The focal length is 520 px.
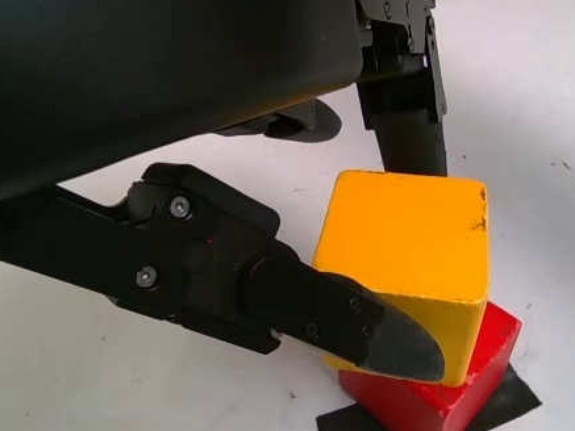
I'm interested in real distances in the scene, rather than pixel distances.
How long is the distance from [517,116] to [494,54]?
65mm

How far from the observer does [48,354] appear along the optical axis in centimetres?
23.5

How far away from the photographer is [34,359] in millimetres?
235

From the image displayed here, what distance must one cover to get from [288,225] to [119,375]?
0.344 feet

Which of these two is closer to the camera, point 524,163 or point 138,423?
point 138,423

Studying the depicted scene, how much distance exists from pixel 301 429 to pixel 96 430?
8.2 centimetres

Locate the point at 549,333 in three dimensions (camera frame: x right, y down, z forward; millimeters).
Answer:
(113, 51, 218)

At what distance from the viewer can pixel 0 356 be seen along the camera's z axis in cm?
23.7

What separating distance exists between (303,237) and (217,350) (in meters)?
0.07

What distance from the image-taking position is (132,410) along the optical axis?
21.6 cm

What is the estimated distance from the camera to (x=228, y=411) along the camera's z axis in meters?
0.21

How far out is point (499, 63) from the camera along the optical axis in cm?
33.8

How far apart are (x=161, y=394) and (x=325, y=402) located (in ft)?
0.22

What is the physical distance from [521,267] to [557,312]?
26 millimetres

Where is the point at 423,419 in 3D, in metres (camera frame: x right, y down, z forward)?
(0.045, 0.067, 0.170)

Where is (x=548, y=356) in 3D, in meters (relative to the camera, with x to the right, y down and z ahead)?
(0.109, 0.059, 0.212)

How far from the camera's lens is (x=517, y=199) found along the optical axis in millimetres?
265

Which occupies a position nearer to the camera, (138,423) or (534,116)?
(138,423)

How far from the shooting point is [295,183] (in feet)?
0.94

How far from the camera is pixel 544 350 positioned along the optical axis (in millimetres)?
213
